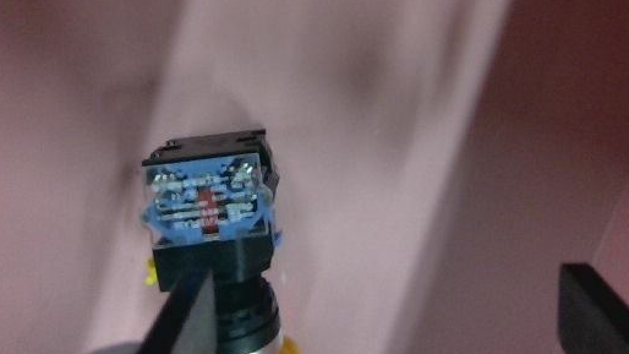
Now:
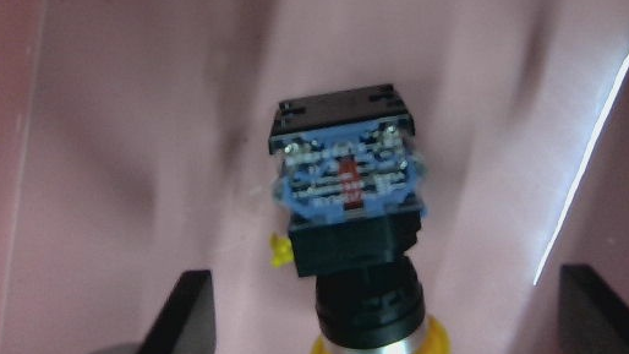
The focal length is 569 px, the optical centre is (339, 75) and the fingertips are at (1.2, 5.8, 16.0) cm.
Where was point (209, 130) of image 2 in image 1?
[107, 160]
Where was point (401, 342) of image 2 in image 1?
out of view
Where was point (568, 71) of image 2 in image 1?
[417, 128]
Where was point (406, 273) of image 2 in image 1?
[262, 295]
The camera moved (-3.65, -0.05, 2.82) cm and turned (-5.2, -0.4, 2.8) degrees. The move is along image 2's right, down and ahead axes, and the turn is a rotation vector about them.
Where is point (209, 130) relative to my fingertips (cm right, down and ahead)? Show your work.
Same point in image 1: (107, 160)
Lens distortion: small
Corrected for the turn = (107, 160) rotated by (5.2, 0.4, -2.8) degrees = (117, 119)
Shift in x = 117 - 209 = -92 px
Pixels from centre = 117 - 339 = -222 px
Depth = (focal length * move right - pixels from centre * move ahead) / shift = (569 * (-3.65) - (-222) * 2.82) / (-92) = (-2076.85 - (-626.04)) / (-92) = -1450.81 / (-92) = 15.8 cm
Right of the camera = (x - centre x) * depth / focal length = (209 - 339) * 15.8 / 569 = -3.6 cm
Down from the camera = (y - centre y) * depth / focal length = (130 - 75) * 15.8 / 569 = 1.5 cm
From the fingertips = (right, down, depth) - fingertips = (-3.6, 1.5, 15.8) - (1.2, 5.8, 16.0) = (-4.8, -4.3, -0.2) cm
Would the fingertips close on that exact spot? no
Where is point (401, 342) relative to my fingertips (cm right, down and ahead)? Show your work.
Same point in image 1: out of view, so can't triangulate
Estimated depth ≈ 14.1 cm
Right of the camera = (x - centre x) * depth / focal length = (401 - 339) * 14.1 / 569 = 1.5 cm
Down from the camera = (y - centre y) * depth / focal length = (342 - 75) * 14.1 / 569 = 6.6 cm
From the fingertips = (right, down, depth) - fingertips = (1.5, 6.6, 14.1) - (1.2, 5.8, 16.0) = (0.3, 0.8, -1.9) cm
Would the fingertips close on that exact spot? yes
